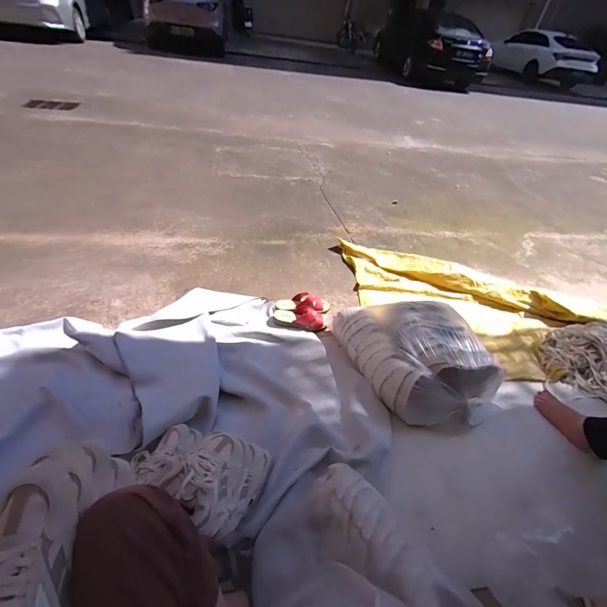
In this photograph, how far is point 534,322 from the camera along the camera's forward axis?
1519 millimetres

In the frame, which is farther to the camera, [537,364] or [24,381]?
[537,364]

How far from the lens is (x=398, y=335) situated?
108.7 cm

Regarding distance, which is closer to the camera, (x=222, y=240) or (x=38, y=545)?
(x=38, y=545)

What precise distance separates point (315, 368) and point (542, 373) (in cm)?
86.4

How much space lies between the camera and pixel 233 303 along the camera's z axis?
4.544 ft

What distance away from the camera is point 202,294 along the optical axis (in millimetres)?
1399

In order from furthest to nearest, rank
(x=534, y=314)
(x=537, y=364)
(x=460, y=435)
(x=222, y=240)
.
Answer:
(x=222, y=240) → (x=534, y=314) → (x=537, y=364) → (x=460, y=435)

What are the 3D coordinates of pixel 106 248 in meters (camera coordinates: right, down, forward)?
(-0.982, -0.276, 1.670)

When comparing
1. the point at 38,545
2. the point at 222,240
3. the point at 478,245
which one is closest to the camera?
the point at 38,545

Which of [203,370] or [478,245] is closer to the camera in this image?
[203,370]

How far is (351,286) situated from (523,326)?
0.773 m

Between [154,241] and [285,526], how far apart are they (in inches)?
62.44

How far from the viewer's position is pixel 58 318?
125.9 centimetres

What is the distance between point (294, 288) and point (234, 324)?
0.382 metres

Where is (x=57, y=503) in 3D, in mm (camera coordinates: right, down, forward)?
(-293, 239, 398)

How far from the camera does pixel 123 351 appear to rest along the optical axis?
3.568 ft

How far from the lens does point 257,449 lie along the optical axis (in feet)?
2.849

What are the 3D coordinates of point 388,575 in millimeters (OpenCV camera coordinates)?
(154, 494, 608)

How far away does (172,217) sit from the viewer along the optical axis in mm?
2018

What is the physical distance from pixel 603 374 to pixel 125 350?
170.3 cm

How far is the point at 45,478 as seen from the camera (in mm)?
400

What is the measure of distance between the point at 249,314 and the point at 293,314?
7.17 inches
